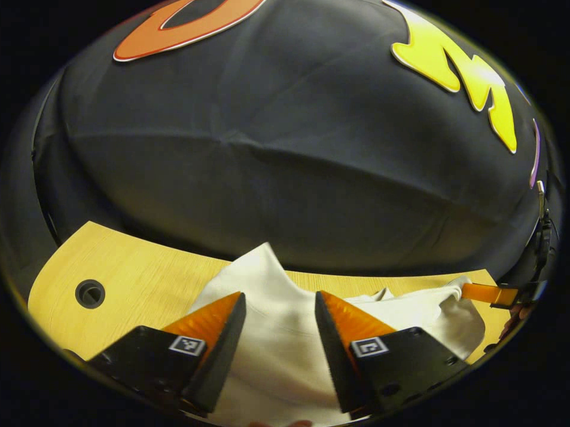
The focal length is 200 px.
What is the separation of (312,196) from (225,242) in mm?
138

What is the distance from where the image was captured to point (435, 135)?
15.1cm

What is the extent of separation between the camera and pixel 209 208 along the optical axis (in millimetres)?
219

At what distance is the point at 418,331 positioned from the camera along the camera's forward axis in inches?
2.38

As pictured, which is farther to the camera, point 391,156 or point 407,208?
point 407,208

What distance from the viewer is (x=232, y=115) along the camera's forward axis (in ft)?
0.508

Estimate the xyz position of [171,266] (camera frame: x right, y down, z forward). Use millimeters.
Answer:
(-152, 80, 216)

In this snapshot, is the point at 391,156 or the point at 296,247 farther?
the point at 296,247

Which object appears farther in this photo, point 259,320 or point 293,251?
point 293,251

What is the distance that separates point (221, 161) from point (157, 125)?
9.2cm

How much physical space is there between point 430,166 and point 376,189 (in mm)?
82

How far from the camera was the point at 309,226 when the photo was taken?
232mm

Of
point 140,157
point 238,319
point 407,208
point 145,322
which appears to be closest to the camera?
point 238,319

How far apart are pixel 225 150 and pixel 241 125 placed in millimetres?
34

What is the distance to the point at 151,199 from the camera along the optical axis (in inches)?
8.26

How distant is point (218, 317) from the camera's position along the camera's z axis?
9.5cm

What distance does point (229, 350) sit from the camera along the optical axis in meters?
0.076

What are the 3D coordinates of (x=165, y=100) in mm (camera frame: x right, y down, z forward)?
(-124, -136, 137)

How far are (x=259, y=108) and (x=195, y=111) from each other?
6.5cm

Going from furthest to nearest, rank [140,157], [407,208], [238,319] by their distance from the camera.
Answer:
[407,208] → [140,157] → [238,319]

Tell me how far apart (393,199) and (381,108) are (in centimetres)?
12.2

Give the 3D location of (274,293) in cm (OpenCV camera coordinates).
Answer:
(-1.3, 10.5, 20.4)

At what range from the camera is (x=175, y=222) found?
0.233 m
